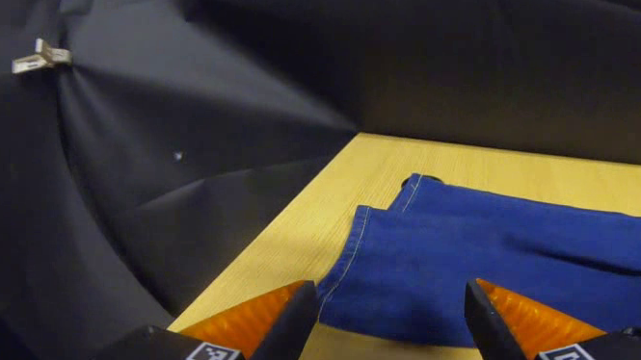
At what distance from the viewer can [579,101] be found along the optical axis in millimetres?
277

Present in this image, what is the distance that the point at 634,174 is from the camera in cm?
29.4

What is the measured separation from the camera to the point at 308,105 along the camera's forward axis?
46.1cm

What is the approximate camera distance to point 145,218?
485mm

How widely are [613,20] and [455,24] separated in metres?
0.197

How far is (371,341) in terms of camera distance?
0.209 metres

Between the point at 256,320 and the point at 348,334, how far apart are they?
13.0cm

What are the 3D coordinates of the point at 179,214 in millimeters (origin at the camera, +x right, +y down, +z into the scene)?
(-256, 74, 514)

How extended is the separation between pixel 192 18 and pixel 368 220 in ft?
1.382

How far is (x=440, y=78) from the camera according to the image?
34.8cm

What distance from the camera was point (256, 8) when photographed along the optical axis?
36.3cm

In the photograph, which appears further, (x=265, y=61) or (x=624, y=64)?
(x=265, y=61)

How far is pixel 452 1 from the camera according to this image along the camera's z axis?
26.1 cm

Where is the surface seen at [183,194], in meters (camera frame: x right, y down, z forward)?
(-0.246, 0.035, 0.513)

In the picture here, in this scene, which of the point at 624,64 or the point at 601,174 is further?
the point at 601,174

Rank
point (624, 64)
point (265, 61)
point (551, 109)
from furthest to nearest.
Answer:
1. point (265, 61)
2. point (551, 109)
3. point (624, 64)

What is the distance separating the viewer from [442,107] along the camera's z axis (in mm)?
384

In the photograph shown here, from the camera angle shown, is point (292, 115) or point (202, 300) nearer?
point (202, 300)

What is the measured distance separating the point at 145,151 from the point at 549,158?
647 mm

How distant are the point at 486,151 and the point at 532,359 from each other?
40.4cm

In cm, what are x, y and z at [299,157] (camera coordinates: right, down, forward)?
(-3.6, -4.2, 52.0)

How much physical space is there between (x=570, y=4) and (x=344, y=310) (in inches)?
16.22

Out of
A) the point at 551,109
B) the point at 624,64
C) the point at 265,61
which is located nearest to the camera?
the point at 624,64
